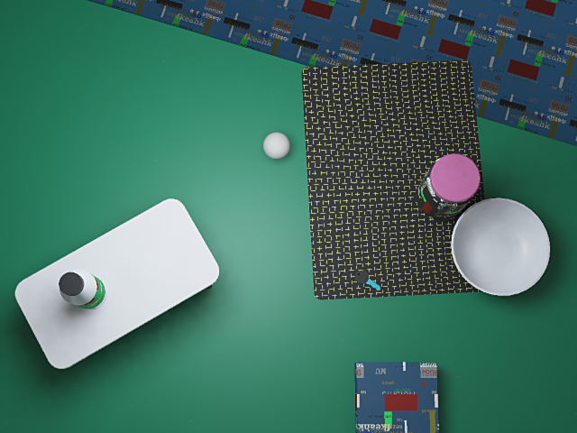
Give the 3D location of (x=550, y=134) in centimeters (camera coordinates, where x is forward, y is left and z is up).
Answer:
(207.1, -65.2, 20.3)

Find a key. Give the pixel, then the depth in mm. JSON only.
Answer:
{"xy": [365, 279], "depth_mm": 1290}

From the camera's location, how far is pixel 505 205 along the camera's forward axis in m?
1.29

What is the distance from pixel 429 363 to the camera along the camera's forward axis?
4.066ft

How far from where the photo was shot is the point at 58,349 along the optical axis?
1.18 m

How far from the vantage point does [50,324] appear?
1182mm

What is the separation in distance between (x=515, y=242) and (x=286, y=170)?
0.38 m

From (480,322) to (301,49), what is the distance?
1049mm

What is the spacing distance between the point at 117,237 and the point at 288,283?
0.27m

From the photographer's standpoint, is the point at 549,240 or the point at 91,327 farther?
the point at 549,240

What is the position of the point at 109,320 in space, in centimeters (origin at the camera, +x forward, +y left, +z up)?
(118.4, 25.4, -14.8)

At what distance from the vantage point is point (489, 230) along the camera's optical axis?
1.31 meters

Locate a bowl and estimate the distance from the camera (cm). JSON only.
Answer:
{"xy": [500, 246], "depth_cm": 130.1}

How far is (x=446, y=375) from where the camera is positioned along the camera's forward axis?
126.7 cm

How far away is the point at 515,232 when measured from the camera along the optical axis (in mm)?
1303

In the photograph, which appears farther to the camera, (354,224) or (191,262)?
(354,224)

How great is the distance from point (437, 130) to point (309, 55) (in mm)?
833

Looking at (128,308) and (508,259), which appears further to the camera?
(508,259)

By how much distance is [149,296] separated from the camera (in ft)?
3.91
